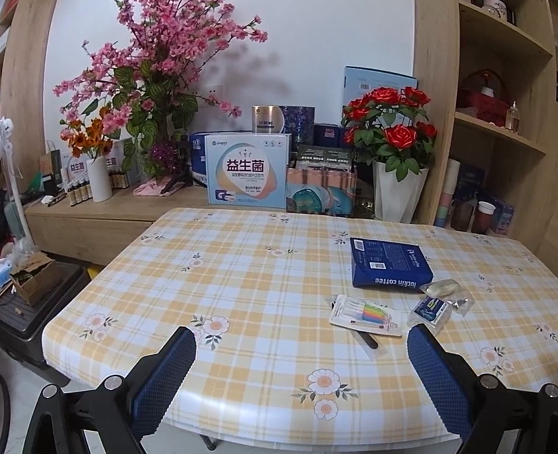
Q: When you look at this photo, can you tell me which of the two, the spot at pixel (456, 315) or the tabletop seen at (258, 267), is positioned farther away from the camera that took it?
A: tabletop seen at (258, 267)
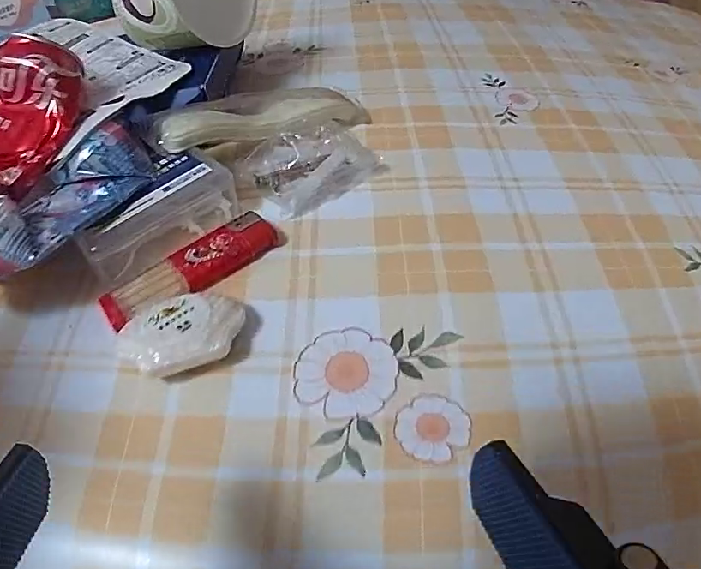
Q: When you look at this photo, can you tell me which of the two, the silver-blue can seen at (20, 242) or the crushed red can seen at (12, 122), is positioned farther away from the camera that took it?
A: crushed red can
